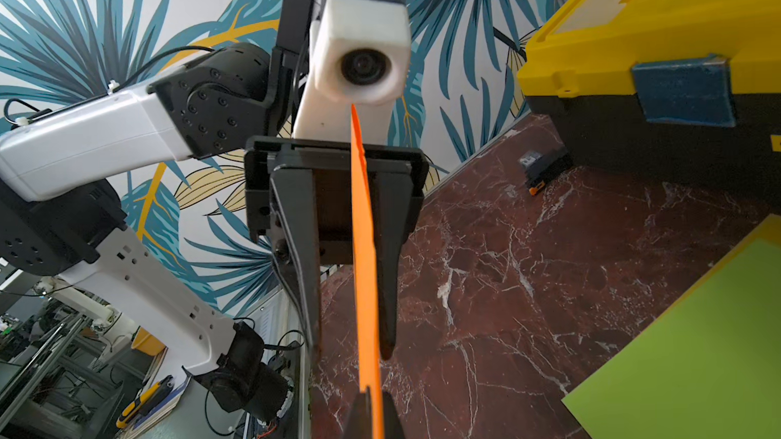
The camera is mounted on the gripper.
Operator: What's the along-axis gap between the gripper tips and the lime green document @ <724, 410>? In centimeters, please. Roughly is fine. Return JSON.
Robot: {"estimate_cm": 10}
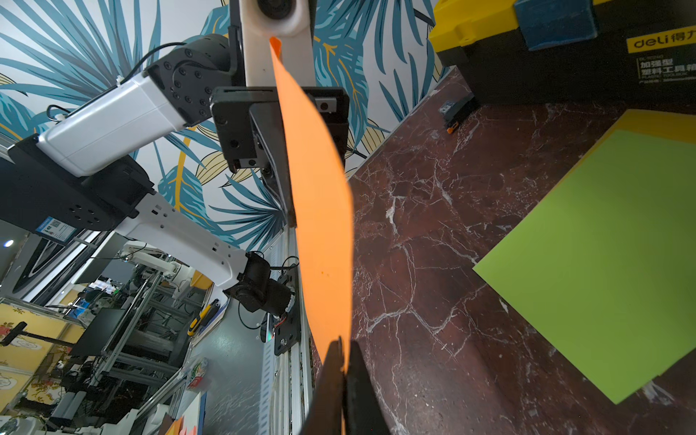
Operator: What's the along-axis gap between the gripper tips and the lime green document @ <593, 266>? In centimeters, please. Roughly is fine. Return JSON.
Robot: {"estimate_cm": 12}
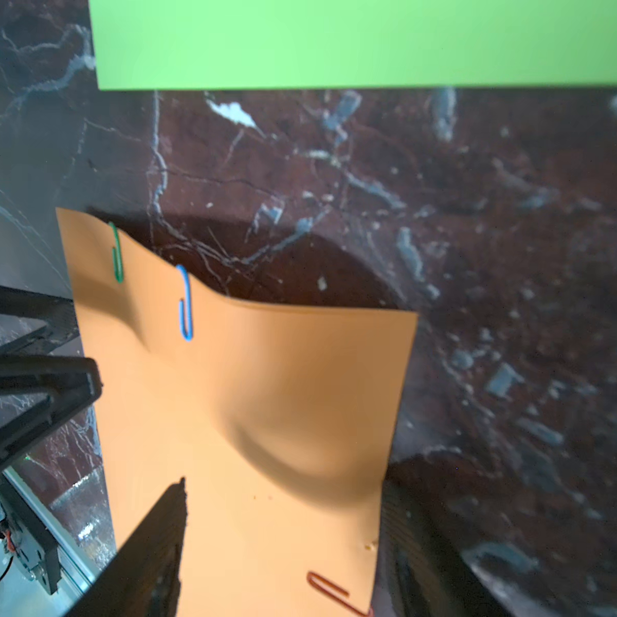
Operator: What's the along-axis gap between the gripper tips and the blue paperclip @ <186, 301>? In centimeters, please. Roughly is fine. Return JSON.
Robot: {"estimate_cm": 4}
